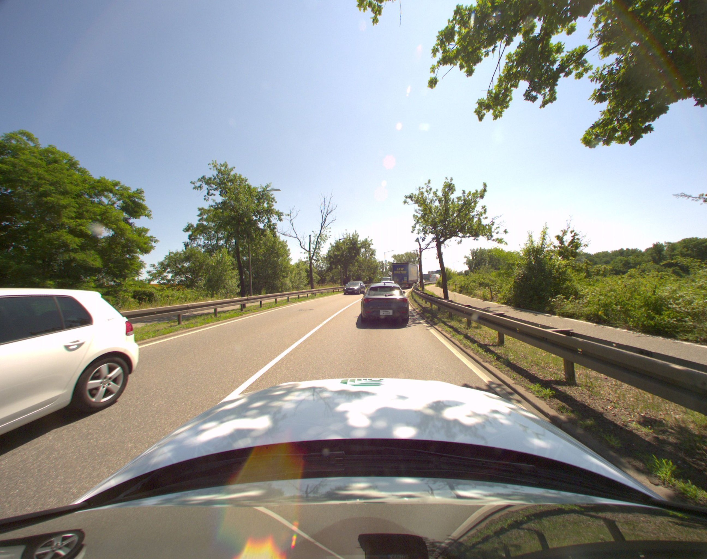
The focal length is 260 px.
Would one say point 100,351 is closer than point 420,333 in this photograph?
Yes

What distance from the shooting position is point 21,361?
241cm

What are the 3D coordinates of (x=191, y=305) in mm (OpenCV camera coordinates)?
(-5667, 915, 8953)

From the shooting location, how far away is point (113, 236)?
20.7m

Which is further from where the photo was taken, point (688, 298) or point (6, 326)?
point (688, 298)

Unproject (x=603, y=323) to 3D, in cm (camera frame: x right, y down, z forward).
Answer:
(669, 122, 722)

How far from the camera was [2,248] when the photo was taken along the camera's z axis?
15.8 m

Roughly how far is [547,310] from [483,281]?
381 inches

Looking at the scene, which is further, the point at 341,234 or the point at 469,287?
the point at 341,234

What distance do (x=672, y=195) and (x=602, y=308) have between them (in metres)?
6.72

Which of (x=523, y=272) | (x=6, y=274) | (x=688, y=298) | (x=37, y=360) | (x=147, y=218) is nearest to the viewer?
(x=37, y=360)

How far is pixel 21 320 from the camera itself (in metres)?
2.79

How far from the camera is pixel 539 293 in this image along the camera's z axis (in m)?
10.7

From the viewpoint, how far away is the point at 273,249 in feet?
89.2

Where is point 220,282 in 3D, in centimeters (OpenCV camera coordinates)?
(-1203, 42, 2312)

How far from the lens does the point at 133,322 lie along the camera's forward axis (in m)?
3.67

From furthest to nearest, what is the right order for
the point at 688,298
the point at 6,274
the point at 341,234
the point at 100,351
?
the point at 341,234 > the point at 6,274 > the point at 688,298 > the point at 100,351

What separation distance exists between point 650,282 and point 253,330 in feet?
79.9

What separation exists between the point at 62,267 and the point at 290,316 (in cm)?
1569

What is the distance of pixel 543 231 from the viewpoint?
10431 millimetres

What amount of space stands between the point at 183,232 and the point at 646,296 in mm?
44433

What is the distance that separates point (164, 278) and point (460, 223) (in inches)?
1286

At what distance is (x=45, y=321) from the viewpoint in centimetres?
302
